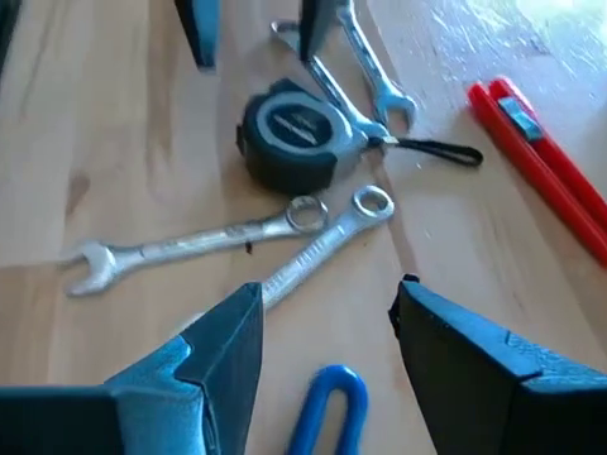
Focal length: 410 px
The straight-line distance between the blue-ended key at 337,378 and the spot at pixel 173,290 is 91 mm.
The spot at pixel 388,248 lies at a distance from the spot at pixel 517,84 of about 179 mm.
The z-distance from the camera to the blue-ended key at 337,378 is 184 mm.
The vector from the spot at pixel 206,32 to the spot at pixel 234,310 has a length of 202 mm.
